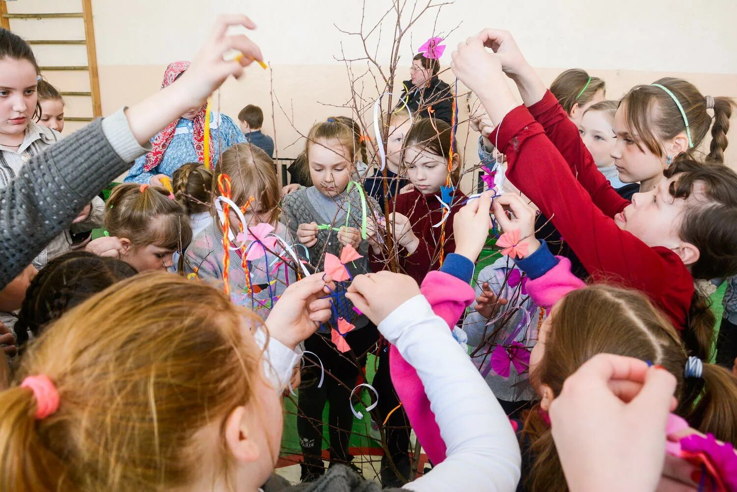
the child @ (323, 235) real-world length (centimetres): 122
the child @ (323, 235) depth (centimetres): 225
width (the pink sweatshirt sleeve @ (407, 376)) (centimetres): 13
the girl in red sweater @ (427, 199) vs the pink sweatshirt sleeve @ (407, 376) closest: pink sweatshirt sleeve
